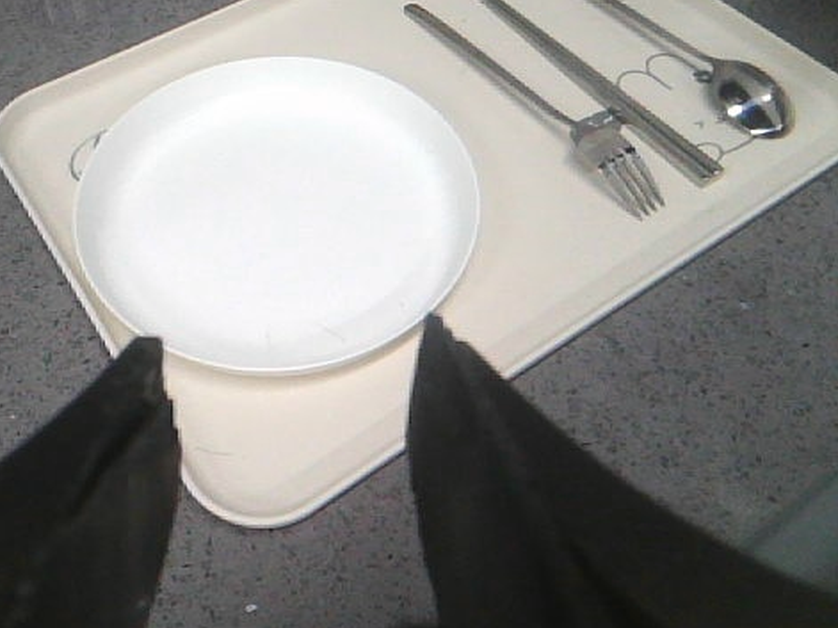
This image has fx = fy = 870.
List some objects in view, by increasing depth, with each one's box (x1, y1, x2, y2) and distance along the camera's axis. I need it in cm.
white plate: [75, 57, 479, 374]; 41.0 cm
silver fork: [404, 4, 664, 219]; 41.5 cm

